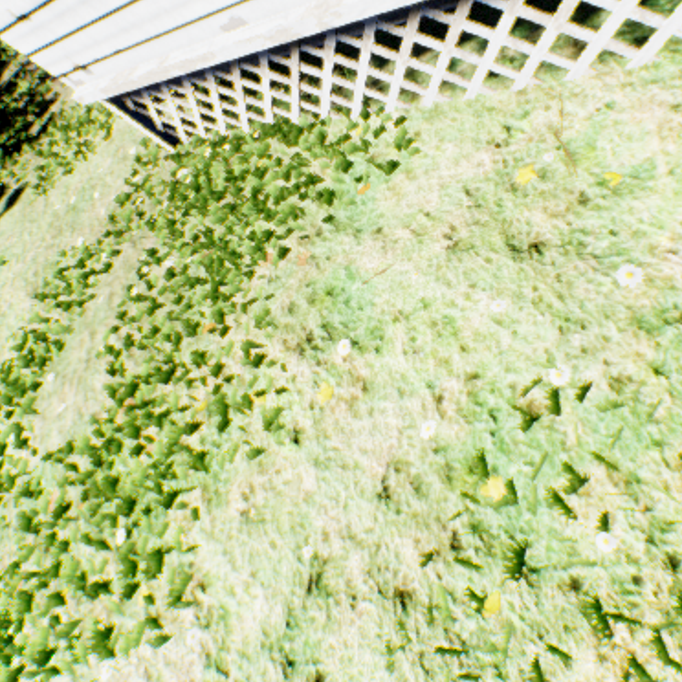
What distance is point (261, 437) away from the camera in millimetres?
3126

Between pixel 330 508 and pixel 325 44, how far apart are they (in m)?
2.45

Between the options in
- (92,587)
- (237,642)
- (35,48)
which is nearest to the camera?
(237,642)

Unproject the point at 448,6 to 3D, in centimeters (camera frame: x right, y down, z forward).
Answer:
(51, -161, 258)

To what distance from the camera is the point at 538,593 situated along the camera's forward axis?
209cm

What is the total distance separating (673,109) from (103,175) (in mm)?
5630

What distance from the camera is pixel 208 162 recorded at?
4.64 meters

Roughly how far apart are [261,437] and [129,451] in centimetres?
104

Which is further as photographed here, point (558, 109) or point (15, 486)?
point (15, 486)

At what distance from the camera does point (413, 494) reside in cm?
252

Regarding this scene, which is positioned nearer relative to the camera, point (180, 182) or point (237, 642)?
point (237, 642)

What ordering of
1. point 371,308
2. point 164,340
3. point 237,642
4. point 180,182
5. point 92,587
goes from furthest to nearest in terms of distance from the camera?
point 180,182, point 164,340, point 92,587, point 371,308, point 237,642

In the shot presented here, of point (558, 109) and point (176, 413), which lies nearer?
point (558, 109)

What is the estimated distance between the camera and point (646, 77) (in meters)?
2.45

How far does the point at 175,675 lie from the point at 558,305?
2280 mm

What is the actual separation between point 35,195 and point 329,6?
5935 mm

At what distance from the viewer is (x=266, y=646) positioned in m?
2.65

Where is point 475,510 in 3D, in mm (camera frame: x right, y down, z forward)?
(518, 622, 2319)

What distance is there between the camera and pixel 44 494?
4.16 m

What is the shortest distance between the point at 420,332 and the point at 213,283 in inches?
67.4

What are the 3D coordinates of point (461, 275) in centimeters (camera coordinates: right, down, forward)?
(58, -32, 275)

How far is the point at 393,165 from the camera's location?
332 centimetres

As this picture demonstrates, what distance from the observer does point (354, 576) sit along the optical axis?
2.55 m
